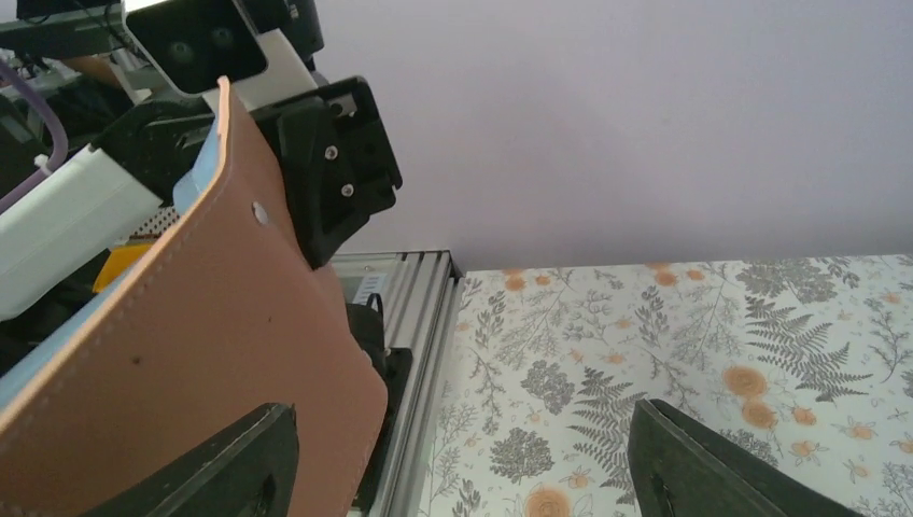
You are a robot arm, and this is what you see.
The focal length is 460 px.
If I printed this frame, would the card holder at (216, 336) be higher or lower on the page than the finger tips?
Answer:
Higher
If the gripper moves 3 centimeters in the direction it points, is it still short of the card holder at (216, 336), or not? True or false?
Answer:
False
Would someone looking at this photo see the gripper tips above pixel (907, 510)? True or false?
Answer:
True
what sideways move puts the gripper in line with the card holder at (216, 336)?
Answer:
Left by 5.8 centimeters
